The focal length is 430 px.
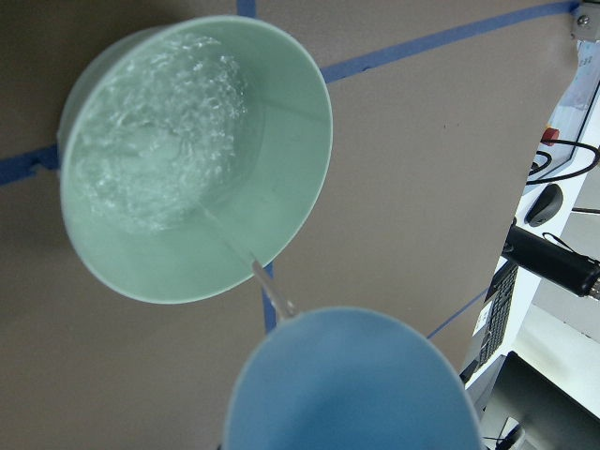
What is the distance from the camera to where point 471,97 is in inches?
14.17

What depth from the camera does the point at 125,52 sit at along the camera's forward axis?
136 millimetres

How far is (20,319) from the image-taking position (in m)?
0.193

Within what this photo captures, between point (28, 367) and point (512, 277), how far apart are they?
0.831 meters

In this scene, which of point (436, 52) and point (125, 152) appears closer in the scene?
point (125, 152)

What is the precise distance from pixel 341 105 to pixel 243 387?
175mm

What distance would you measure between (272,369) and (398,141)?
0.213 m

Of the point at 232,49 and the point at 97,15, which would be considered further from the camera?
the point at 232,49

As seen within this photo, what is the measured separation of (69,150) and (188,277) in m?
0.086

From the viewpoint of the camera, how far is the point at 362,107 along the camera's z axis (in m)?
0.276

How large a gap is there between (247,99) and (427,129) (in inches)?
7.11

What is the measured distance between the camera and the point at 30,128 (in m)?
0.161

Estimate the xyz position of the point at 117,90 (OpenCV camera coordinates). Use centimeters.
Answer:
(-7.2, -5.3, 17.2)

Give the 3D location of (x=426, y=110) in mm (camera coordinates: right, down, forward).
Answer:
(95, -85, 325)

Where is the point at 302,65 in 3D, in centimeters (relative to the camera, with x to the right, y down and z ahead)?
(0.1, -6.5, 17.8)

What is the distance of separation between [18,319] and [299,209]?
138 millimetres

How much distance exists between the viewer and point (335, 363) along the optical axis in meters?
0.168

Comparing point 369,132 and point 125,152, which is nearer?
point 125,152

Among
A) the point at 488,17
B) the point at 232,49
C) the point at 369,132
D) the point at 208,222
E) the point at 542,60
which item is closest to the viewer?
the point at 232,49

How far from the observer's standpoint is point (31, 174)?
0.555 ft

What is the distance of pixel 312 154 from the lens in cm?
21.2

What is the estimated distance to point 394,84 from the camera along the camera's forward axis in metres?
0.287

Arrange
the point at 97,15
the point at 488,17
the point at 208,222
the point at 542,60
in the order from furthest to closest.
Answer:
the point at 542,60
the point at 488,17
the point at 208,222
the point at 97,15
